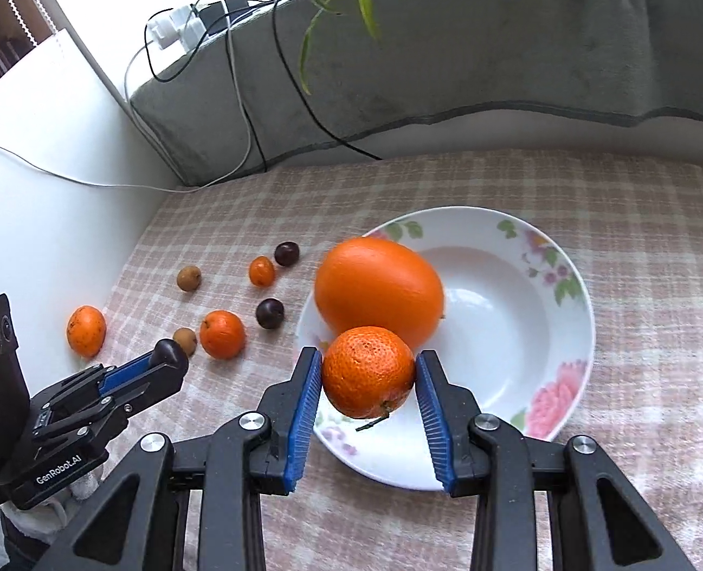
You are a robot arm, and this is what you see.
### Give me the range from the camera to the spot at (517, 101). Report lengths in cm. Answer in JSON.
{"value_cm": 24}

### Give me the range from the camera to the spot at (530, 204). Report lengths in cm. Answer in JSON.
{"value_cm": 24}

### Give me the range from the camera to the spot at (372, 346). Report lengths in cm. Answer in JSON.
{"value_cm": 12}

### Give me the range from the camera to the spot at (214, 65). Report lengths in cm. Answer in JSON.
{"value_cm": 30}

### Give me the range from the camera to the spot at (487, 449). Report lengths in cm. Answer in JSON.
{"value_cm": 7}

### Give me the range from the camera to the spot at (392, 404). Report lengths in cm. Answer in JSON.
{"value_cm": 11}

